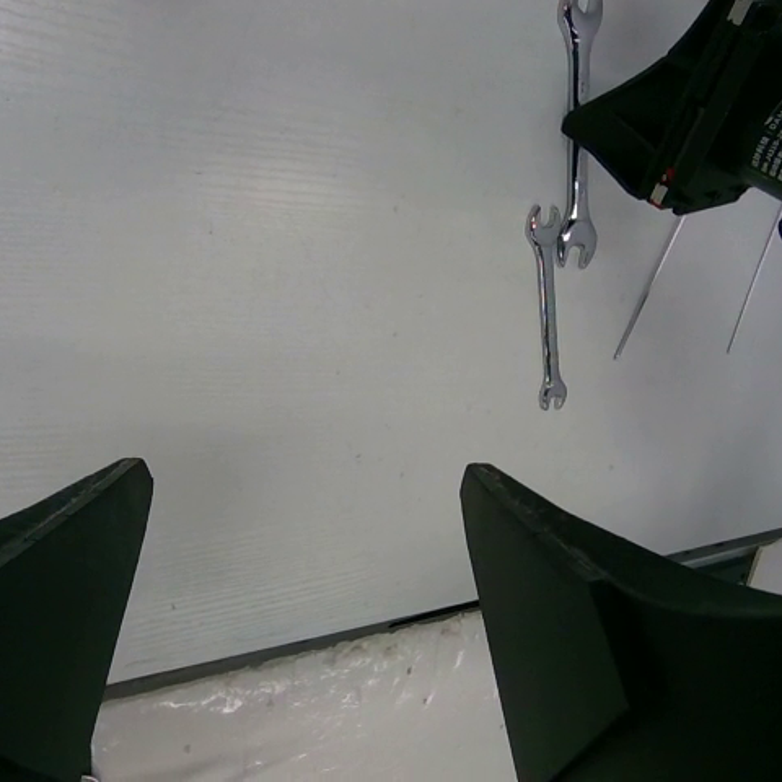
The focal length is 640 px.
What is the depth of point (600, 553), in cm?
9.0
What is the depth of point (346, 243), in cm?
32.6
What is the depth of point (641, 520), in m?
0.516
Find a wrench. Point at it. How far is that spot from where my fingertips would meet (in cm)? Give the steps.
Where the fingertips would meet: pixel (305, 474), depth ≈ 14.9 cm
Wrench: pixel (540, 232), depth ≈ 38.0 cm
Ahead = object depth - fingertip depth = 38.0 - 14.9 = 23.1 cm
Right of the fingertips ≈ 13.2 cm
Down from the fingertips ≈ -11.8 cm
Straight-line distance = √(ahead² + right² + down²) = √(23.1² + 13.2² + (-11.8)²) = 29.1 cm
